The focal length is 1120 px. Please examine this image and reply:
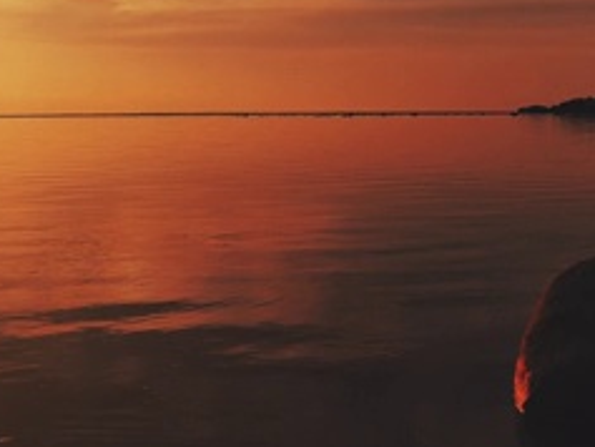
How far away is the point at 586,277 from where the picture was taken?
298 inches

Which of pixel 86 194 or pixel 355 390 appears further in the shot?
pixel 86 194

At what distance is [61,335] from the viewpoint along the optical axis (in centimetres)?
1114

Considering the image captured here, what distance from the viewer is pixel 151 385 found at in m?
9.01

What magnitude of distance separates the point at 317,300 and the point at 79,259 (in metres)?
5.22

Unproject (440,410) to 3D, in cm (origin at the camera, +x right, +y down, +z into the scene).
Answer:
(101, 132, 794)

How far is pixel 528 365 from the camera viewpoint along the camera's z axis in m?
7.41

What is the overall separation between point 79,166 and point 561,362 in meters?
37.1

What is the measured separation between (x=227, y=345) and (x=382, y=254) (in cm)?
624

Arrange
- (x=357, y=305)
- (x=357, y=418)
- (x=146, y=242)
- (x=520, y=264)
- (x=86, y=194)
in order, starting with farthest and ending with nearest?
(x=86, y=194), (x=146, y=242), (x=520, y=264), (x=357, y=305), (x=357, y=418)

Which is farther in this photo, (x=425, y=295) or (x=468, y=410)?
(x=425, y=295)

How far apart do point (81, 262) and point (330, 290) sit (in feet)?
15.1

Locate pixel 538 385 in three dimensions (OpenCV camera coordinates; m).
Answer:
(1.56, 1.05, 7.18)

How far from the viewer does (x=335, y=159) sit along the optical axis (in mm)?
45806

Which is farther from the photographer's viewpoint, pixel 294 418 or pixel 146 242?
pixel 146 242

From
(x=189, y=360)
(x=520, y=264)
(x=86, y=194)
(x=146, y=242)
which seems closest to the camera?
(x=189, y=360)

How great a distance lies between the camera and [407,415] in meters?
7.85

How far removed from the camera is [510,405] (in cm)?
791

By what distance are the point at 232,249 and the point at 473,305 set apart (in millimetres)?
6276

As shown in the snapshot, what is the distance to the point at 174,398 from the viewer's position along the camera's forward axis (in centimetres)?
859

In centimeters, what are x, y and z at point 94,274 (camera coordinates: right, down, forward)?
(-263, 66, 1525)

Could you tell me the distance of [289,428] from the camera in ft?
25.2

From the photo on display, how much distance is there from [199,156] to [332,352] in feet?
136
